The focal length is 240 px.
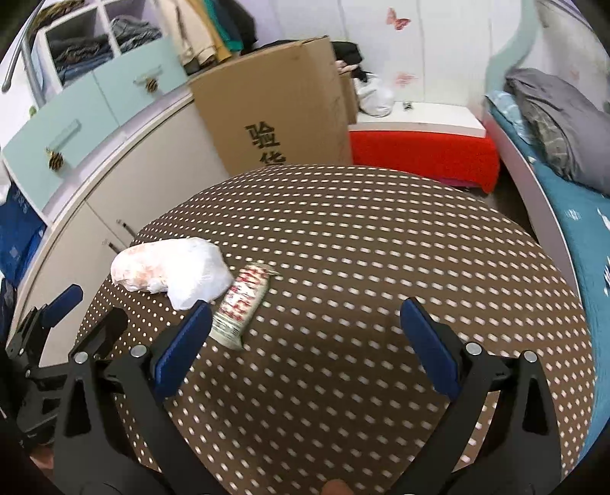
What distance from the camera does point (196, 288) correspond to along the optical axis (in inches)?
6.50

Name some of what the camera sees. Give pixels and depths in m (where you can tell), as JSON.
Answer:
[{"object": "teal cover", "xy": [579, 213]}, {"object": "red bench", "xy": [423, 156], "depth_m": 0.976}, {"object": "bag", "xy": [171, 269], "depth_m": 0.161}, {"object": "table", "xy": [362, 267], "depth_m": 0.170}]

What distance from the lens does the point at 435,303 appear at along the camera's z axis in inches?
5.37

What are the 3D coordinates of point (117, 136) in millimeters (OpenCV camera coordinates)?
(-600, -310, 514)

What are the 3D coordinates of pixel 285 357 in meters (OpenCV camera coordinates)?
(-0.013, 0.081, 0.138)

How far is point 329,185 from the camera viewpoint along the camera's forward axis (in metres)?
0.239

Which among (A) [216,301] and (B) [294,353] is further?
(A) [216,301]

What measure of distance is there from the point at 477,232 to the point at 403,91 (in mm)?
1252

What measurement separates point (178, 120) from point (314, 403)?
0.838m

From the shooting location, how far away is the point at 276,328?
0.154 m

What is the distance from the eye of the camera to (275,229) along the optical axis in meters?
0.217

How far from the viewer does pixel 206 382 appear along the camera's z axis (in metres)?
0.134

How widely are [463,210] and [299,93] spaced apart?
58.2 centimetres

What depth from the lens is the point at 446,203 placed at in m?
0.187

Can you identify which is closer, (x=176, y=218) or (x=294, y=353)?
(x=294, y=353)

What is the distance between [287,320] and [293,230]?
8.4cm

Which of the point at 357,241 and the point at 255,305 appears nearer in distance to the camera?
the point at 255,305

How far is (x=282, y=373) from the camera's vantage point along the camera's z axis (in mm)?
131
